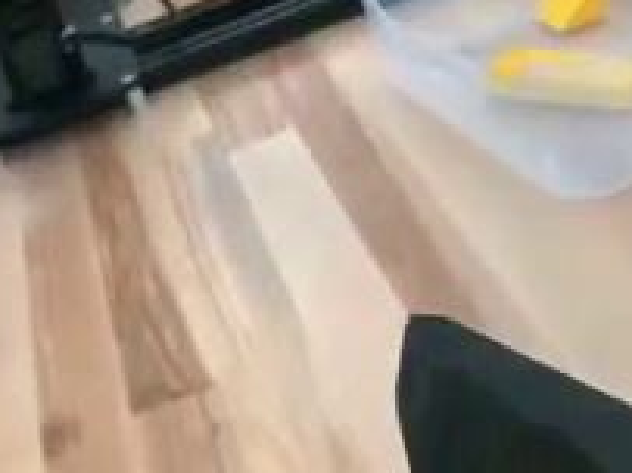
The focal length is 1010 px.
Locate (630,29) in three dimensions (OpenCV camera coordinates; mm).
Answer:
(171, -117, 616)

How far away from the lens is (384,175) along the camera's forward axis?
56.8cm

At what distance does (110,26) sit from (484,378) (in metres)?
0.664

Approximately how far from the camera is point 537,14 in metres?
0.652

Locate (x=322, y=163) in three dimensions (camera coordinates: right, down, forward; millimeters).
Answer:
(1, -42, 589)

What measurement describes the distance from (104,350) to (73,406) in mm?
37

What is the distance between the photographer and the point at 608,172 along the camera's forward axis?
516 millimetres

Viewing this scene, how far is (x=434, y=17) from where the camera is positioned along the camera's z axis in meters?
0.648

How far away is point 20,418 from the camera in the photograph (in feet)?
1.550

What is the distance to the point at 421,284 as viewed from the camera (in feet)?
1.618

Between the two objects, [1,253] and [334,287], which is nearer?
[334,287]

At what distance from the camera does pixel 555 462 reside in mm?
84

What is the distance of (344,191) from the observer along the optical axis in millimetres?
563

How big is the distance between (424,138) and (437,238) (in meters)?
0.088

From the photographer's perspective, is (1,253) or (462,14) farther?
(462,14)

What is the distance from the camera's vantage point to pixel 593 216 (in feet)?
1.666

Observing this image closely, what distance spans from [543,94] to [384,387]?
0.549ft

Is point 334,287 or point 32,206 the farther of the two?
point 32,206

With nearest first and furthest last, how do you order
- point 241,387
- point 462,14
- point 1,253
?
point 241,387
point 1,253
point 462,14

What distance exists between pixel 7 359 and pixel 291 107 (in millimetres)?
246

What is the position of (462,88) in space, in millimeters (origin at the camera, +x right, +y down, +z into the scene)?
(73, -78, 558)

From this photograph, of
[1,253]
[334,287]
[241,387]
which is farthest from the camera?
[1,253]

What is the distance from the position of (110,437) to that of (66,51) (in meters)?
0.319
